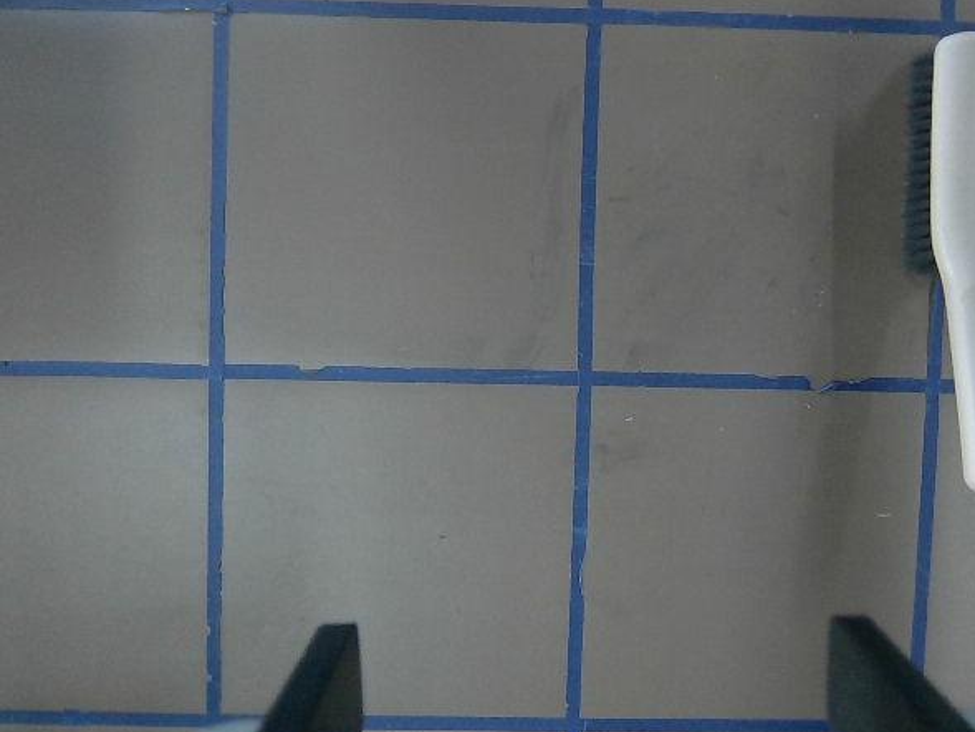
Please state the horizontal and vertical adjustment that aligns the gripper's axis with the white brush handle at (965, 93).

right by 0.242 meters, up by 0.185 meters

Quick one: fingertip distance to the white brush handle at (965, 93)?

0.440 meters

